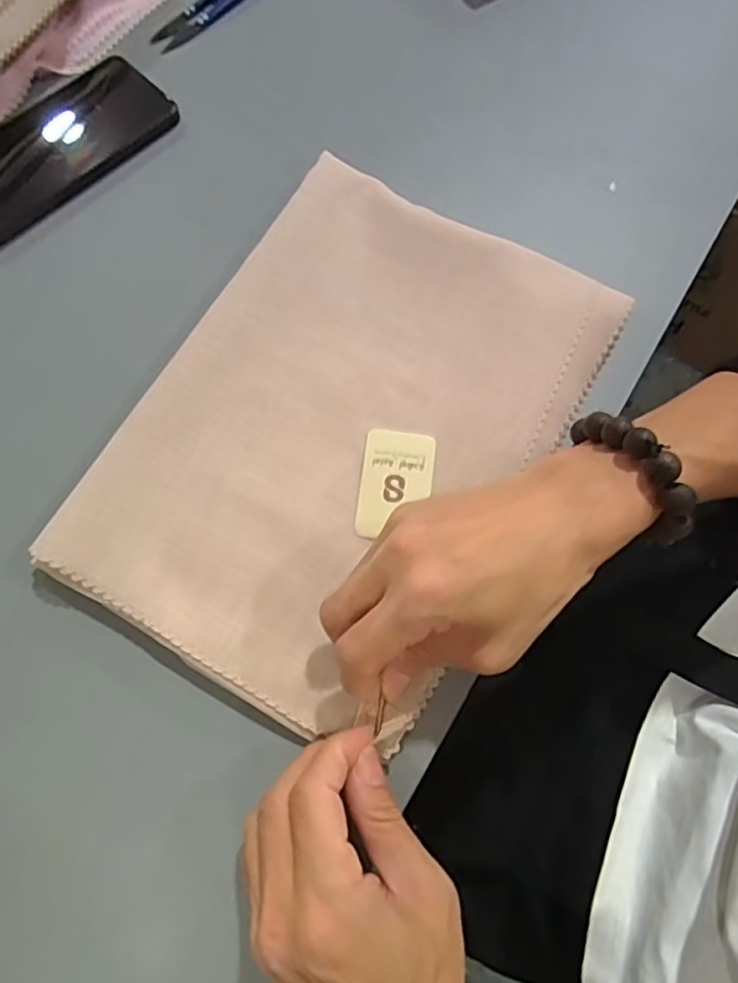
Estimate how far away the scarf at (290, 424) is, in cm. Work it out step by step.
Edges: (496, 236), (182, 661)
Real span ≈ 29.9 cm
Apparent span = √((496 - 182)² + (661 - 236)²) = 528 px
Focal length ≈ 630 px
Depth = focal length · real span / apparent span = 630 · 29.9 / 528 = 35.7 cm
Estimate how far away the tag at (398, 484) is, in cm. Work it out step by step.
Edges: (389, 429), (373, 539)
Real span ≈ 6.2 cm
Apparent span = √((389 - 373)² + (539 - 429)²) = 111 px
Depth = focal length · real span / apparent span = 630 · 6.2 / 111 = 35.2 cm
